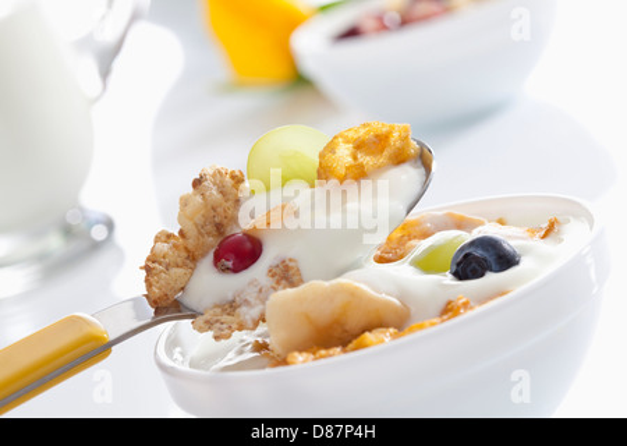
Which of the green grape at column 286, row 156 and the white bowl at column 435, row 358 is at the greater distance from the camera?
the green grape
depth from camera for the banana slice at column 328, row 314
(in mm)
323mm
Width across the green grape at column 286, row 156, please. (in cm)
1.7cm
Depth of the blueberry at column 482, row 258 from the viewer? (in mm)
327mm
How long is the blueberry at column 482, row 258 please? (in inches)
0.6in
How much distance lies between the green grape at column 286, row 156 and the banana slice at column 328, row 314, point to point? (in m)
0.054m
